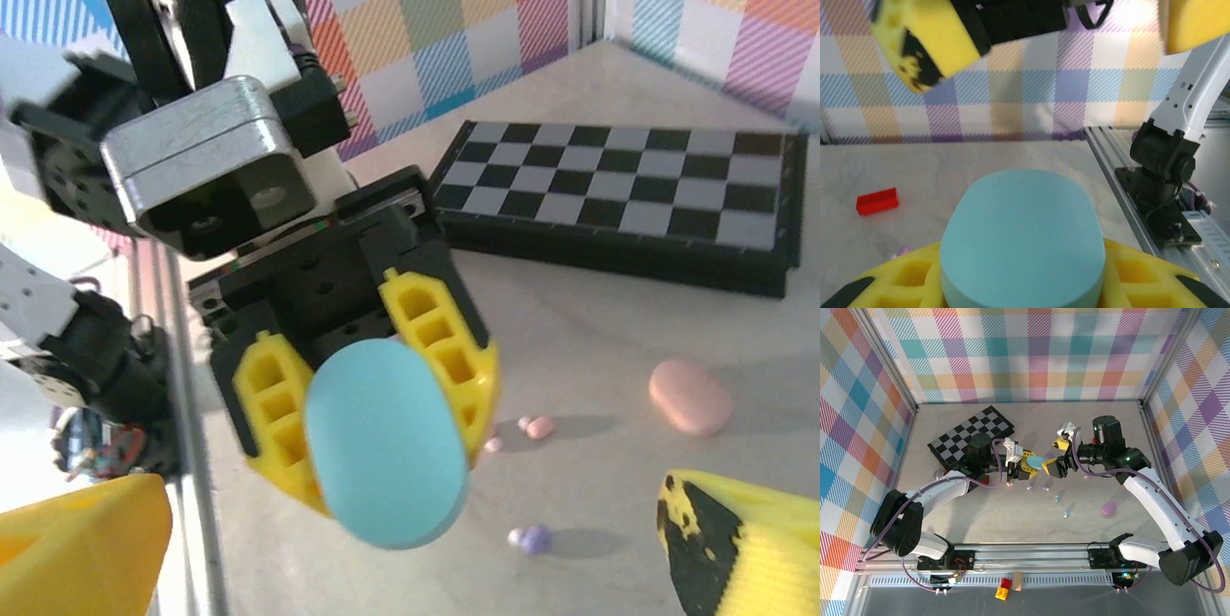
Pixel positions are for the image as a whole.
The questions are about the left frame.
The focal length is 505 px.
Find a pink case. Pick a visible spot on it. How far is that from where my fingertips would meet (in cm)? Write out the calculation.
Where the fingertips would meet: at (412, 500), depth ≈ 9.3 cm
Pink case: at (689, 396), depth ≈ 37.0 cm
Ahead = object depth - fingertip depth = 37.0 - 9.3 = 27.7 cm
Right of the fingertips ≈ 21.0 cm
Down from the fingertips ≈ 2.9 cm
Total distance = √(ahead² + right² + down²) = √(27.7² + 21.0² + 2.9²) = 34.9 cm
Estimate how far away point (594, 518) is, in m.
0.359
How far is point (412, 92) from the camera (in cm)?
76.4
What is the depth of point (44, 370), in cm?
43.0
